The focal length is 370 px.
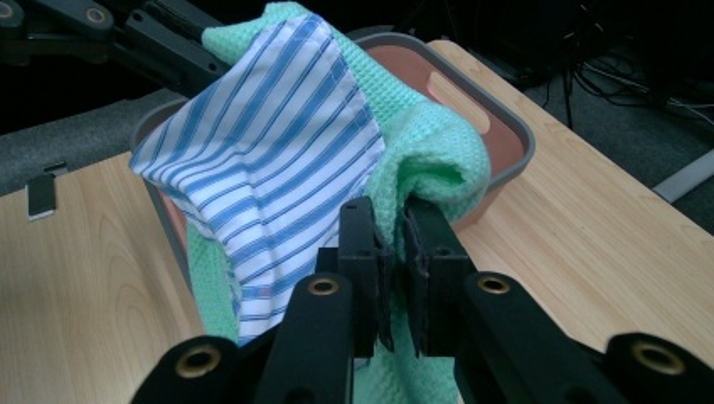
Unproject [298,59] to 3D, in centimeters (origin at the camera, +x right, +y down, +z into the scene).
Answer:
(-1.8, -4.4, 11.3)

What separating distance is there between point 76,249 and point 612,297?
460 mm

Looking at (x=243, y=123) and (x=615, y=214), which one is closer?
(x=243, y=123)

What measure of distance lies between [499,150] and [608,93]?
5.196 feet

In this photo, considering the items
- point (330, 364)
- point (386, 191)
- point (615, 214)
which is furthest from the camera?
point (615, 214)

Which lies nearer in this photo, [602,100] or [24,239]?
[24,239]

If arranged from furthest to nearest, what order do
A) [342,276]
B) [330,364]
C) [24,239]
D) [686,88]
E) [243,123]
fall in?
[686,88] → [24,239] → [243,123] → [342,276] → [330,364]

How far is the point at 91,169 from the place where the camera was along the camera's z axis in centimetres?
36.6

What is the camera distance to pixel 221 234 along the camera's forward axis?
0.115 metres

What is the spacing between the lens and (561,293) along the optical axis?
1.007ft

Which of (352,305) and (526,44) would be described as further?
(526,44)

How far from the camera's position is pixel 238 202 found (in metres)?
0.122

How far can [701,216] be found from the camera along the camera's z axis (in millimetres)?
1188

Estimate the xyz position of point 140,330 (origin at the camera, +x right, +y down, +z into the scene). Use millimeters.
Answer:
(-164, 99, 277)

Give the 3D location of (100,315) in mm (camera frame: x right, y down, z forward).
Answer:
(-200, 89, 283)

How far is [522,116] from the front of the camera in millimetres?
433

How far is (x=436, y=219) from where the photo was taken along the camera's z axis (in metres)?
0.091

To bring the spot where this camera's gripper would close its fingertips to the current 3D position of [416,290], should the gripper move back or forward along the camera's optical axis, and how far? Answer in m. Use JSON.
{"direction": "back", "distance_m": 0.031}

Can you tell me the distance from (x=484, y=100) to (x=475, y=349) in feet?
0.946

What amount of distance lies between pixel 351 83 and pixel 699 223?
153.8 centimetres

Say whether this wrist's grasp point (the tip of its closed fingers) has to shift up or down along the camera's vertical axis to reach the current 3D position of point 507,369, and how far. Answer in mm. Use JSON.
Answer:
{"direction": "down", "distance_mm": 18}

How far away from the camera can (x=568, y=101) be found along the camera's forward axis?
147.4 centimetres

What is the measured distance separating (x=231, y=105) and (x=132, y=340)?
0.241 m

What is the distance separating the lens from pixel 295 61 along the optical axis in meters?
0.114

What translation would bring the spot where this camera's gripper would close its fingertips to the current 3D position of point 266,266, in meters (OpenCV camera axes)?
(-0.036, 0.013, 0.000)

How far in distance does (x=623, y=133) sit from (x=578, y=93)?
25.2 centimetres

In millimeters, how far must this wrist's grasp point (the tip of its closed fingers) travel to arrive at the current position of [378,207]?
13
